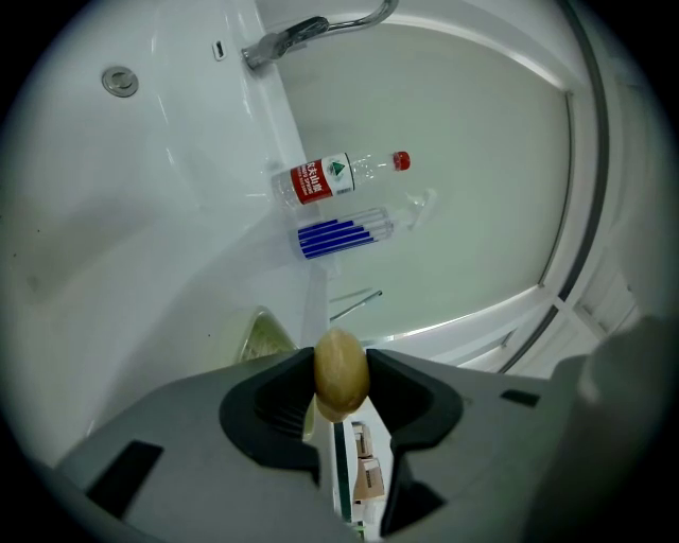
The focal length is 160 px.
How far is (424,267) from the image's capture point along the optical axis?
69.4cm

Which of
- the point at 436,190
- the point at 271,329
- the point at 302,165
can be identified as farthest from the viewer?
the point at 436,190

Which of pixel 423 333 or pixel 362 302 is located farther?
pixel 423 333

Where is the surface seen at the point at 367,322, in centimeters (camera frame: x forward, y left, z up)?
(88.5, -16.5, -30.3)

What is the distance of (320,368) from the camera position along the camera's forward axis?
83mm

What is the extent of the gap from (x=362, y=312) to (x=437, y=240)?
50.8cm

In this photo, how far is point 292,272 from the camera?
0.231 m

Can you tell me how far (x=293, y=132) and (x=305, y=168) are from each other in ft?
0.414

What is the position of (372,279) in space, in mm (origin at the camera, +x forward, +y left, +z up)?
(708, -153, -41)

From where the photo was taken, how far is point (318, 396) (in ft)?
0.267

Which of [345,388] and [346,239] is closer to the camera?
[345,388]

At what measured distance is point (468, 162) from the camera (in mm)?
443

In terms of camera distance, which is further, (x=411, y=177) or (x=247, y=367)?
(x=411, y=177)

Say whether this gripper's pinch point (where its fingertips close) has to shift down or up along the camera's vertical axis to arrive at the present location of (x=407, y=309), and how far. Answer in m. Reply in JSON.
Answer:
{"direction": "down", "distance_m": 0.165}

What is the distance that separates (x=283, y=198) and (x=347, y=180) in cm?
10.3

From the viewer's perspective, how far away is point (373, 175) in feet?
0.764

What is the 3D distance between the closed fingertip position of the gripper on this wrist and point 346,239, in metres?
0.176

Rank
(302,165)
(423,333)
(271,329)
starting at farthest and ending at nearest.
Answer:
(423,333), (302,165), (271,329)

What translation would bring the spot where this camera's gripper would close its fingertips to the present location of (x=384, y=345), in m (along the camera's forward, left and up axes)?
(0.892, -0.301, -0.454)

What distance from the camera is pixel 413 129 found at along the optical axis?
39.1cm

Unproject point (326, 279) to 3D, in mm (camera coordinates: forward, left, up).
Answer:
(376, 30, -22)

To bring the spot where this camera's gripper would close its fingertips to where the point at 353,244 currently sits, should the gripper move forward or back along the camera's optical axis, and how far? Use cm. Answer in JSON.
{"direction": "forward", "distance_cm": 15.2}

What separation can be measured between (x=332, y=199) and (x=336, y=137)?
0.198 metres

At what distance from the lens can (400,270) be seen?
0.694m

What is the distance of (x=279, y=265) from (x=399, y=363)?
0.574ft

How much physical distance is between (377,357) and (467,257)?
0.873 m

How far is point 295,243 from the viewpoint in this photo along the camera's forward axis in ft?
0.843
